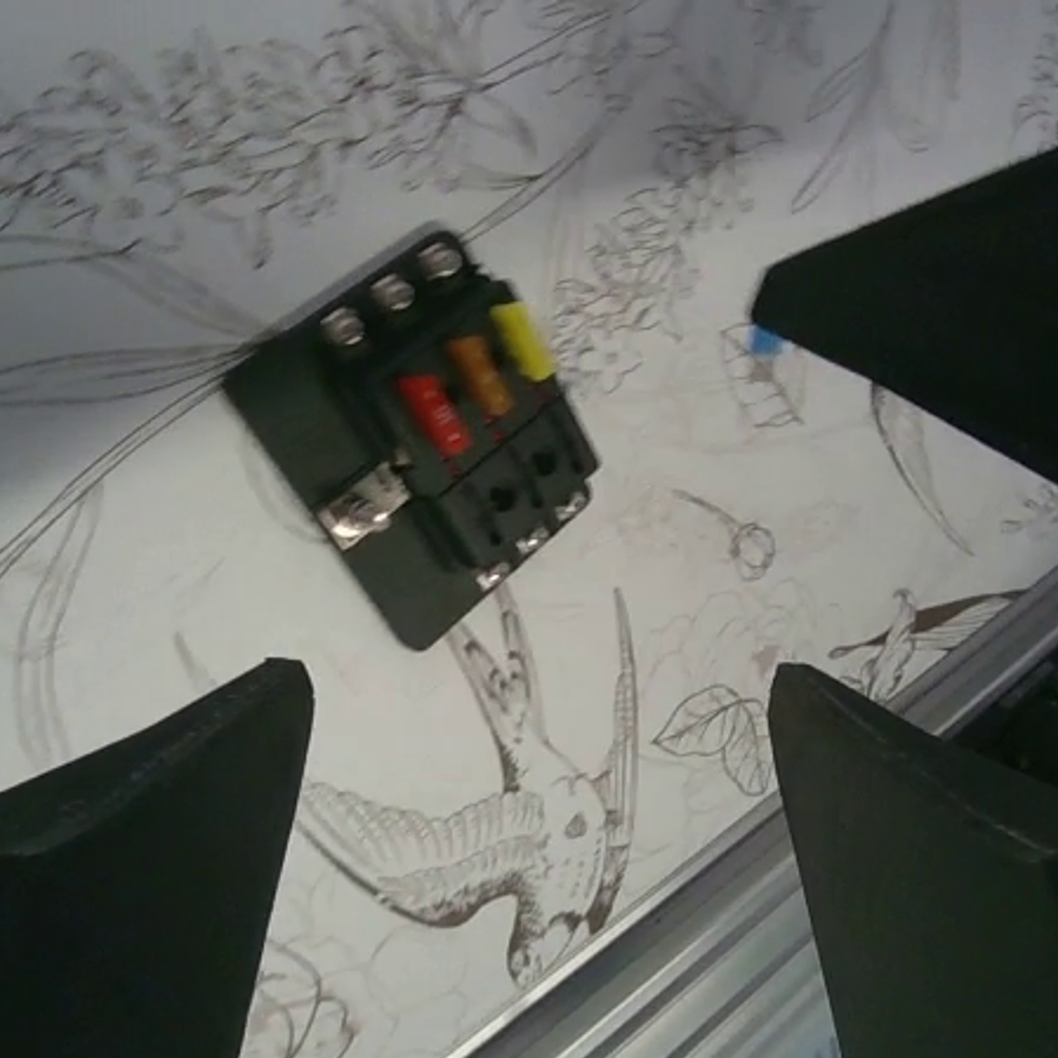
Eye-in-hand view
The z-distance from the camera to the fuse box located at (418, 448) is 8.4 inches.
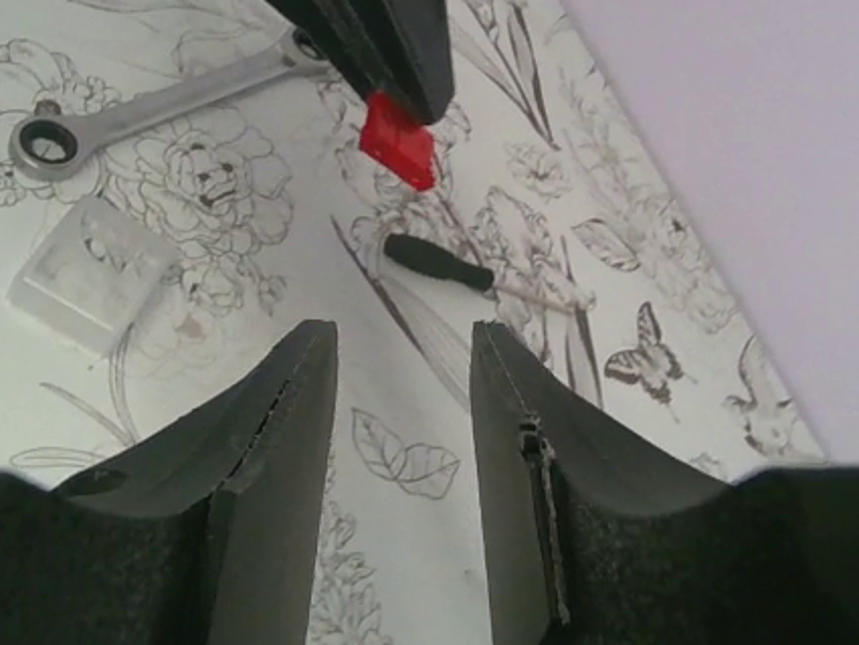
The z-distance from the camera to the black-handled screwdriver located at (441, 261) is 19.0 inches.
